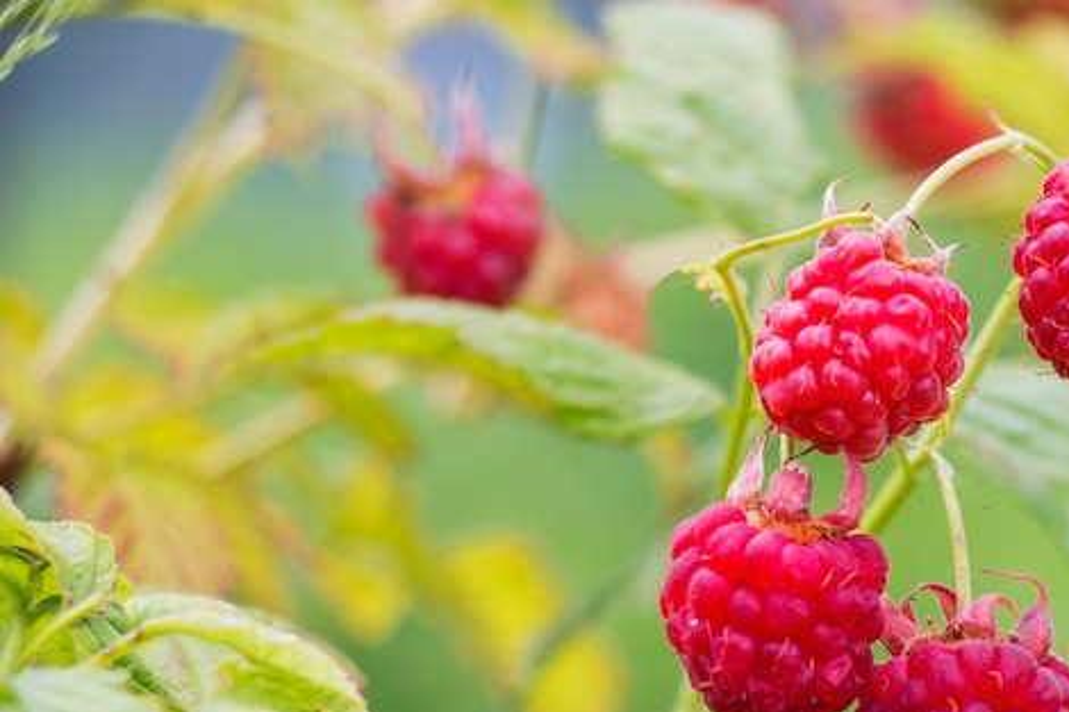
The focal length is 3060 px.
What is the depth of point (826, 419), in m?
0.224
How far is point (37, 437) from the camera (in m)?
0.325
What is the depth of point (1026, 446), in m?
0.284
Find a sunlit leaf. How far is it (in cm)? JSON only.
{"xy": [512, 362], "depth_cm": 27.7}
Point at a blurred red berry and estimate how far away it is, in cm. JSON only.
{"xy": [458, 224], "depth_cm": 34.0}
